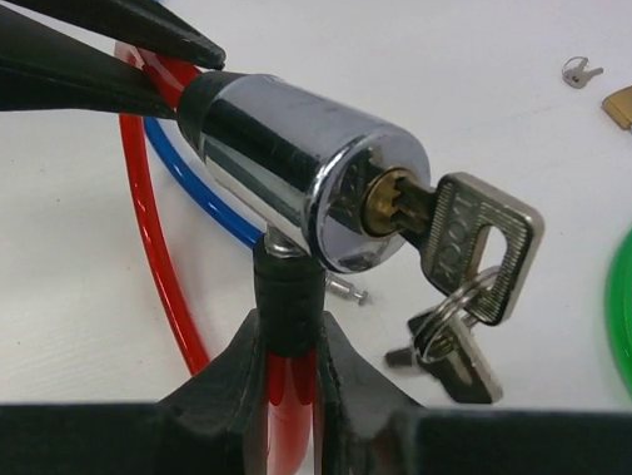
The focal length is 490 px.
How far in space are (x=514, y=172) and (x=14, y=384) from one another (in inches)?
12.89

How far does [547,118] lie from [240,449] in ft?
1.190

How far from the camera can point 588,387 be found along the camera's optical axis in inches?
10.21

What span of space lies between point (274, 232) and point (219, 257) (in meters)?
0.198

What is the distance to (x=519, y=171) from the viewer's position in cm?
33.3

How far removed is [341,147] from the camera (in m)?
0.079

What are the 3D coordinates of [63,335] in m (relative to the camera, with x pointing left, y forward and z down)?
(0.140, 0.263, 0.054)

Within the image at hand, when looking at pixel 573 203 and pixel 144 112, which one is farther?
pixel 573 203

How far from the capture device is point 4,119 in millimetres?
342

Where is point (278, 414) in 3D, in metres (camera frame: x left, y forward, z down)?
(0.010, 0.132, 0.048)

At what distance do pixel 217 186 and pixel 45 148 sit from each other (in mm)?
123

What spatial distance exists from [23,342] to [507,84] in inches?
14.49

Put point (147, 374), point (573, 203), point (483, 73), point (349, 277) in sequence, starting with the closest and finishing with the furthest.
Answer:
point (147, 374) → point (349, 277) → point (573, 203) → point (483, 73)

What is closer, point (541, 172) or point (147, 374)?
point (147, 374)

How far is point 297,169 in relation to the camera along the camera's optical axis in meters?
0.082

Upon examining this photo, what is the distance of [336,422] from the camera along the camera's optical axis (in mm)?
70

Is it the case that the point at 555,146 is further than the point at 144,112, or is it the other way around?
the point at 555,146

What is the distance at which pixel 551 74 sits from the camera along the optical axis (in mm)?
383

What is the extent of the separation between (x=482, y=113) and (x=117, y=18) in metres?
0.292

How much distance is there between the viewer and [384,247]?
0.091 metres

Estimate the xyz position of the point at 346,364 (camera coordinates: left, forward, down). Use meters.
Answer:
(-0.006, 0.098, 0.026)

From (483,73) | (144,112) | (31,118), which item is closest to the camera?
(144,112)

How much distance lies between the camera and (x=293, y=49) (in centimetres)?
38.8
